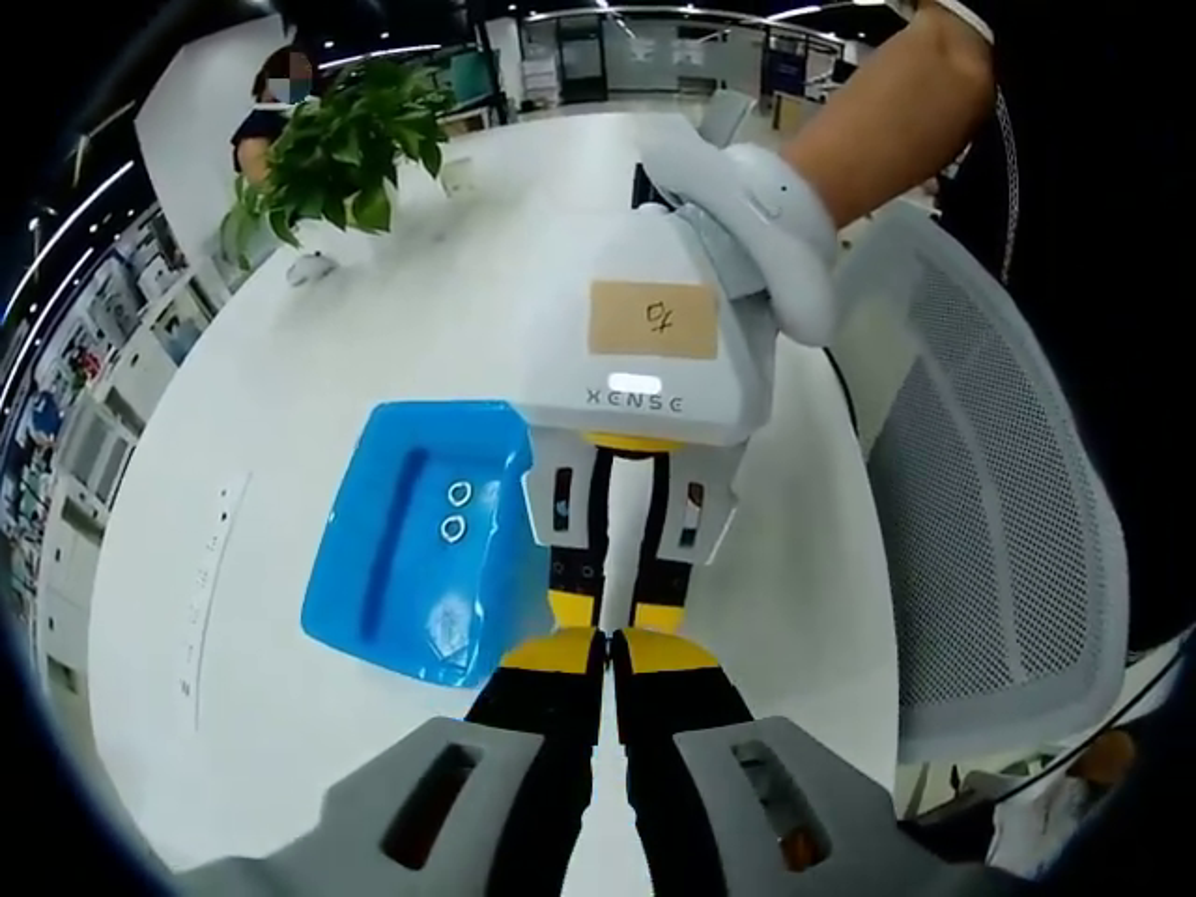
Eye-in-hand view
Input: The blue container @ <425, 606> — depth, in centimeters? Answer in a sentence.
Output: In camera coordinates, the blue container @ <425, 606> has a depth of 21.8 centimeters.
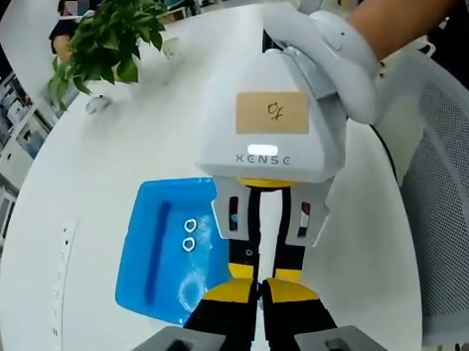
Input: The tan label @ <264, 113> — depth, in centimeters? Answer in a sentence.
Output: In camera coordinates, the tan label @ <264, 113> has a depth of 7.1 centimeters.
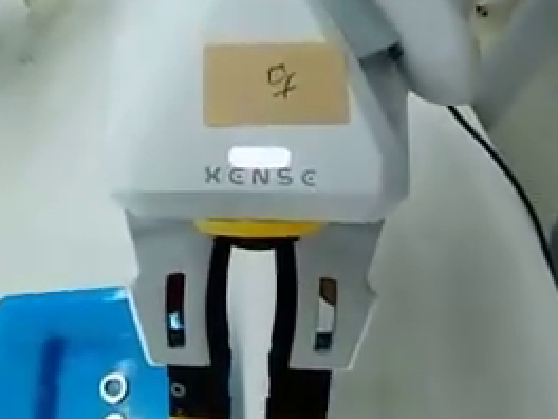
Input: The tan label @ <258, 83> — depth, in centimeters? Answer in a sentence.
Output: In camera coordinates, the tan label @ <258, 83> has a depth of 7.5 centimeters.
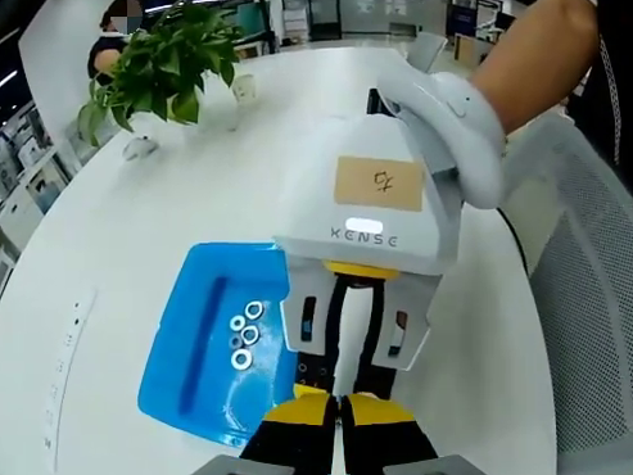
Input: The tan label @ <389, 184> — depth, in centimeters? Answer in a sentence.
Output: In camera coordinates, the tan label @ <389, 184> has a depth of 7.3 centimeters.
